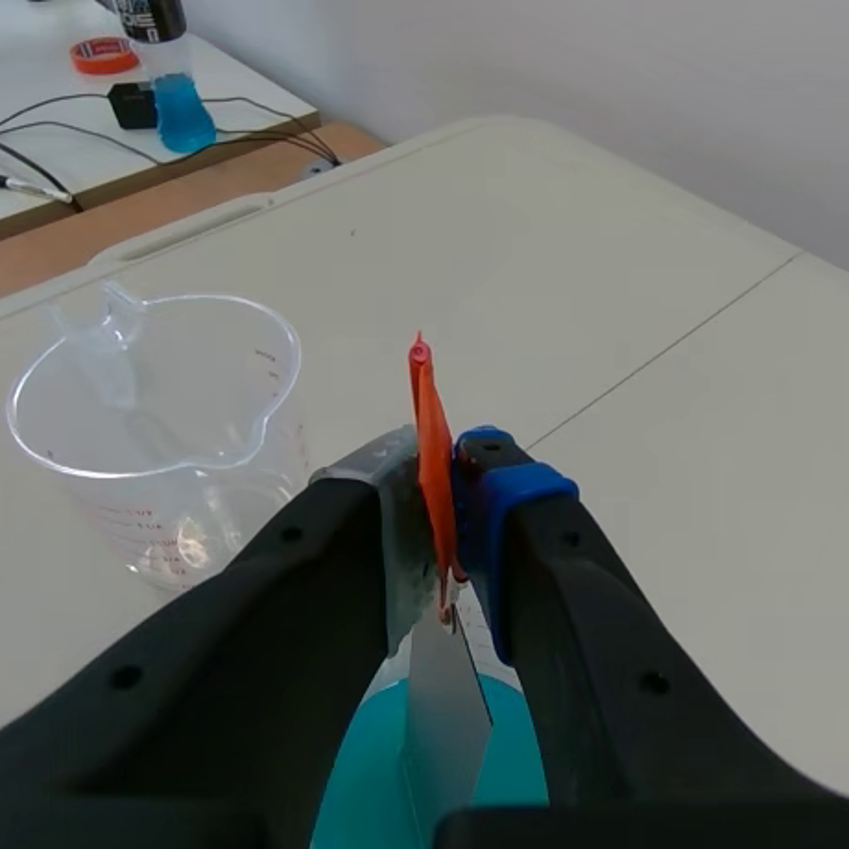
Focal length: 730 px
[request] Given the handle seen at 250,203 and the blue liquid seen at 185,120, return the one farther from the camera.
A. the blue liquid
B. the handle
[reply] A.
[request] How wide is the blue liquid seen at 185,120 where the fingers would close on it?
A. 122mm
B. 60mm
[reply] B.
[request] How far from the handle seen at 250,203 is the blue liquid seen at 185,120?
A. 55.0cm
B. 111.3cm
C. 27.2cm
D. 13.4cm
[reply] A.
